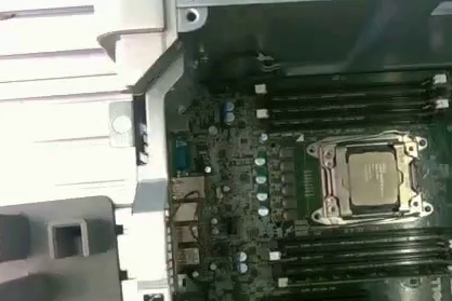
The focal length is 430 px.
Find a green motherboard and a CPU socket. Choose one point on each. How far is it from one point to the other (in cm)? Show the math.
Green motherboard: at (355, 219), depth ≈ 35.5 cm
CPU socket: at (367, 170), depth ≈ 35.3 cm
Offset in the image plane ≈ 4.1 cm
Depth offset = 35.5 - 35.3 = 0.2 cm
Straight-line distance = sqrt(offset in the image plane^2 + depth offset^2) = sqrt(4.1^2 + 0.2^2) = 4.1 cm
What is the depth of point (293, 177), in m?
0.353
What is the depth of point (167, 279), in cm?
20.4
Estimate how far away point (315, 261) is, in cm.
35.4
